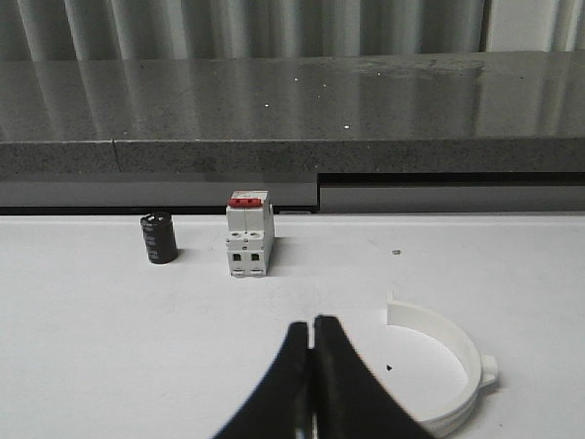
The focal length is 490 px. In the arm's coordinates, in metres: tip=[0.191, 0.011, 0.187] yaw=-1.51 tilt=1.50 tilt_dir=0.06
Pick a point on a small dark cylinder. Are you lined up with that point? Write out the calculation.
Small dark cylinder: at (157, 225)
Spot straight below the gripper: below the picture
Gap right in the picture: about -0.158 m
Gap up in the picture: about 0.344 m
Picture right, in the arm's axes = (cos(yaw), sin(yaw)) = (cos(-1.51), sin(-1.51)) = (0.061, -0.998)
Picture up, in the arm's axes = (-sin(yaw), cos(yaw)) = (0.998, 0.061)
Move = gap right * picture right + gap up * picture up = -0.158 * (0.061, -0.998) + 0.344 * (0.998, 0.061) = (0.334, 0.179) m
Goal = tip + move = (0.191, 0.011) + (0.334, 0.179) = (0.525, 0.190) m
Distance to move = sqrt(0.334^2 + 0.179^2) = 0.379 m
Lined up (within 0.02 m)? 0.379 >= 0.02, so no
